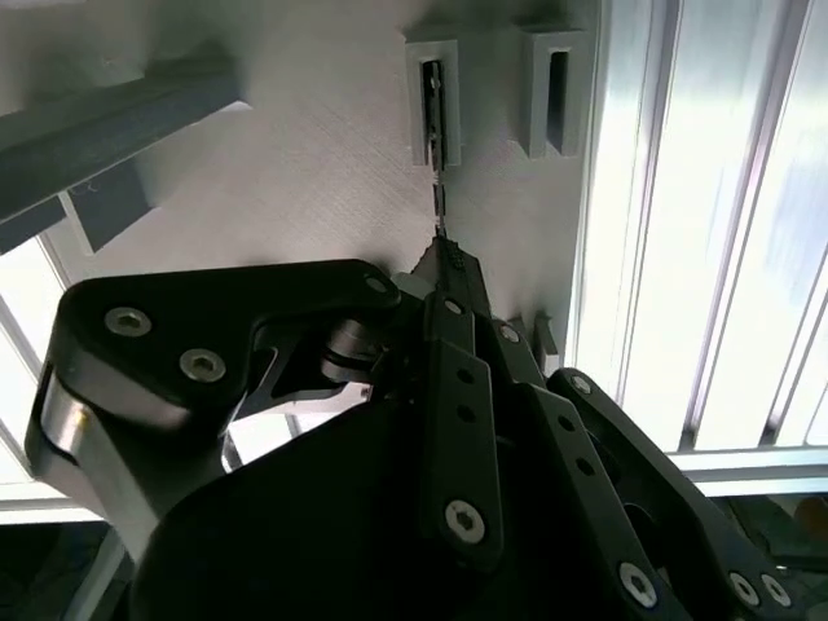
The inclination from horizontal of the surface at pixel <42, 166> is 88°.
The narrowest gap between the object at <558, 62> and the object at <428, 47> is 1.9 centimetres.
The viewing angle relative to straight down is 32°.
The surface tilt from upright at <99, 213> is 2°.
